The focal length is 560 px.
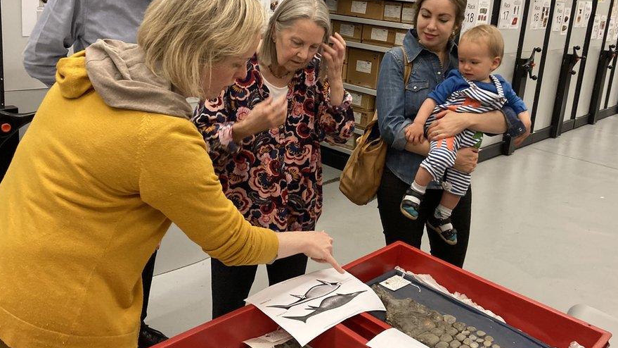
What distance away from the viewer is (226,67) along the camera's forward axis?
3.76 ft

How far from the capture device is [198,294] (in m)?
3.03

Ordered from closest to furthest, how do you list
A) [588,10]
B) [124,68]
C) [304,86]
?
[124,68]
[304,86]
[588,10]

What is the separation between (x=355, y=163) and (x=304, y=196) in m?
0.35

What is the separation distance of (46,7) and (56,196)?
1105 millimetres

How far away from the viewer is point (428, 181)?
201 centimetres

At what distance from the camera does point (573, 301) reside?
3.22m

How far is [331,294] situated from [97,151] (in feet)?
2.42

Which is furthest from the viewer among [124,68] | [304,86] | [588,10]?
[588,10]

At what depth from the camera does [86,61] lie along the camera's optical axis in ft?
3.58

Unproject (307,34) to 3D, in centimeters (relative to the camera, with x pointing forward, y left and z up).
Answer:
(169, 0, 42)

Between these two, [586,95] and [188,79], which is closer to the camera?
[188,79]

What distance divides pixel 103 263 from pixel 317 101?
3.22 feet

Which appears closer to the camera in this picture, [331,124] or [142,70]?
[142,70]

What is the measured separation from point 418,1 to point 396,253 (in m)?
0.94

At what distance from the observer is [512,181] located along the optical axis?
5.15m

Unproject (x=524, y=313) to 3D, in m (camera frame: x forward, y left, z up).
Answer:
(1.53, -0.60, -0.38)

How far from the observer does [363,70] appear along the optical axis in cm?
494

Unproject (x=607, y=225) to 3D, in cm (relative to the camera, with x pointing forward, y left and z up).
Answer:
(434, -234, -40)

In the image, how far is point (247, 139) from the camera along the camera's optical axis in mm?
1784

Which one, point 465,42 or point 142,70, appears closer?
point 142,70

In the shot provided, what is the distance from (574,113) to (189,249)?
5.88 metres

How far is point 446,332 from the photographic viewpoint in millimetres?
1437
